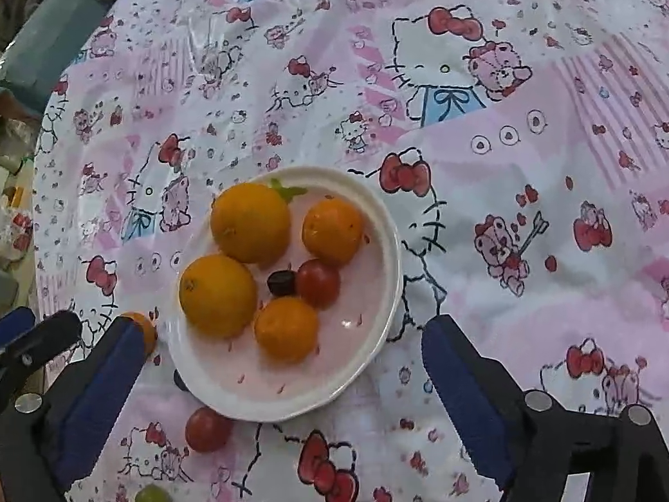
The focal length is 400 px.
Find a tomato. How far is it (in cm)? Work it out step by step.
Position in the image: (318, 281)
Endpoints: (296, 273), (338, 294)
Span in pixels = √((338 − 296)² + (294 − 273)²) = 47 px
Physical span ≈ 3.2 cm
Depth = focal length × physical span / span in pixels = 400 × 3.2 / 47 = 27.2 cm
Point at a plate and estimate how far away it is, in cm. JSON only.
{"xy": [232, 377], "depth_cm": 27.9}
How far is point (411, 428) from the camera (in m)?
0.203
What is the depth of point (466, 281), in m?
0.227
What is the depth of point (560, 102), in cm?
21.3
